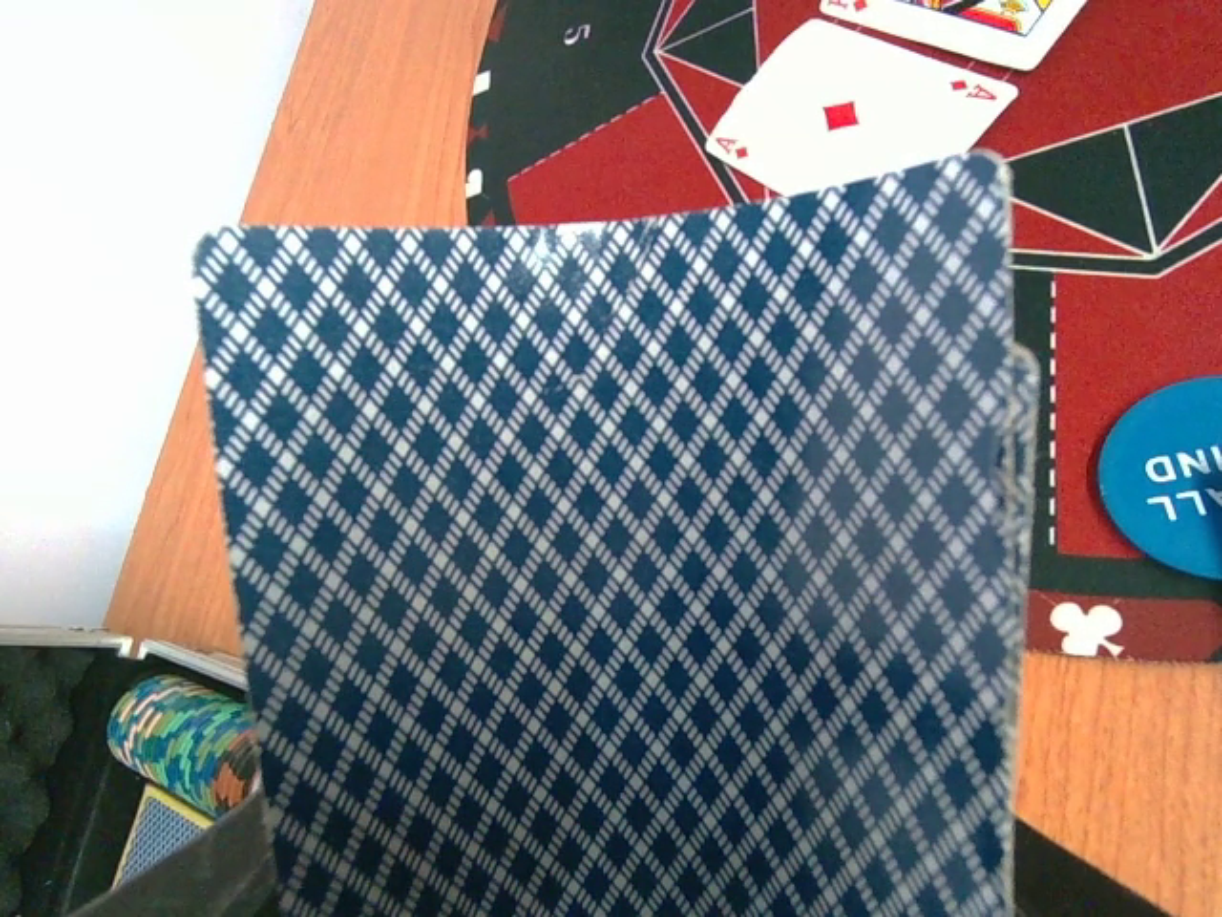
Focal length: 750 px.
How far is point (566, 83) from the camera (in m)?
0.33
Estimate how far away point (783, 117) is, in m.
0.26
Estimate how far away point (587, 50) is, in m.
0.33
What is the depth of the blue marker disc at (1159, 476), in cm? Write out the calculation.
Real span ≈ 4.2 cm
Edge pixels: (1159, 390), (1159, 560)
Apparent span = 560 - 390 = 170 px
Depth = focal length · real span / apparent span = 750 · 4.2 / 170 = 18.5 cm
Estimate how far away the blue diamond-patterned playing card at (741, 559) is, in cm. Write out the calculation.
Real span ≈ 5.8 cm
Edge pixels: (242, 608), (1029, 531)
Apparent span = √((1029 - 242)² + (608 - 531)²) = 791 px
Depth = focal length · real span / apparent span = 750 · 5.8 / 791 = 5.5 cm
